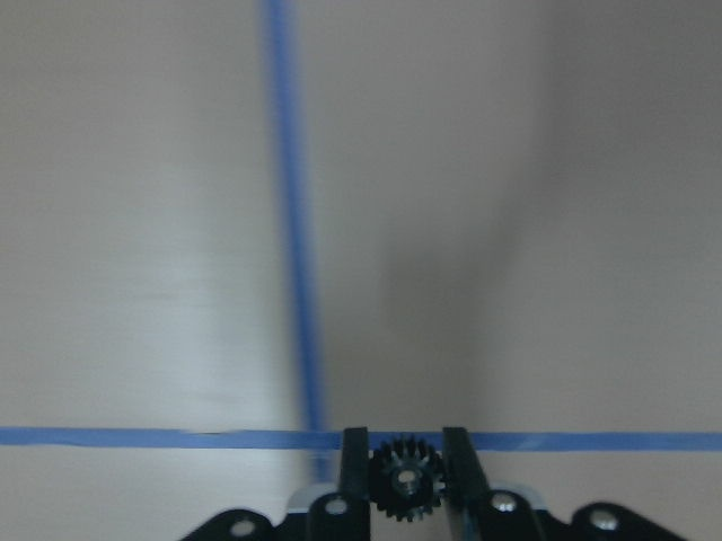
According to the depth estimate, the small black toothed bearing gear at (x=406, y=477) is 133mm from the camera.
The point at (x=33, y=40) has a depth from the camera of 229mm.
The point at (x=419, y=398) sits 254mm from the camera.
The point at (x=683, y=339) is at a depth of 244mm.
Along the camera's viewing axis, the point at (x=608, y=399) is 251mm out.
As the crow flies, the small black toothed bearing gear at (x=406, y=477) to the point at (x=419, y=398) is 123mm.
